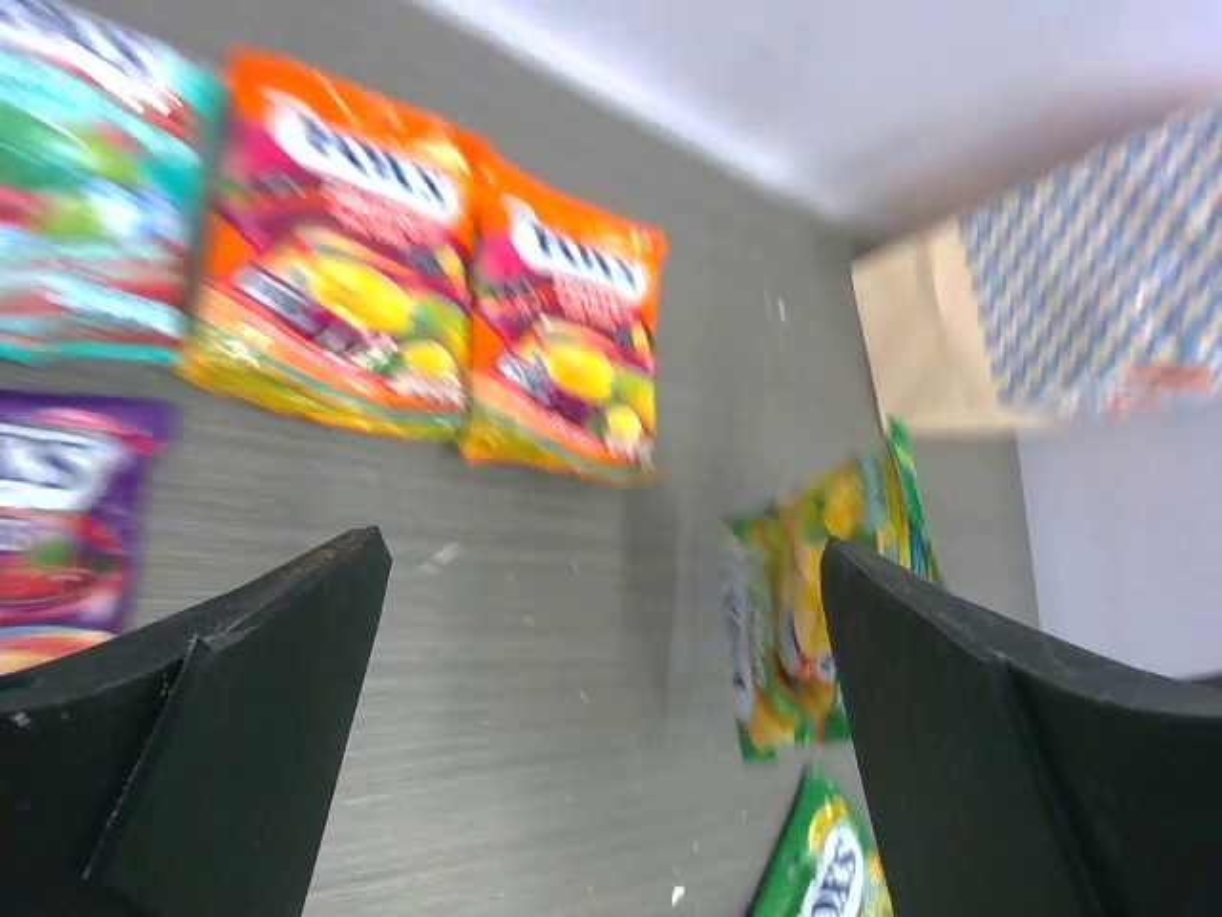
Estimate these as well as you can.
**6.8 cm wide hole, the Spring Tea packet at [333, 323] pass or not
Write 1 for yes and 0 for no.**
0

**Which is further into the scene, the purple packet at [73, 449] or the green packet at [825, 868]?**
the green packet

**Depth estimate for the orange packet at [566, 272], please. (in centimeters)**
43.4 cm

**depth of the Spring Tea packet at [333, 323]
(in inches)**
13.6 in

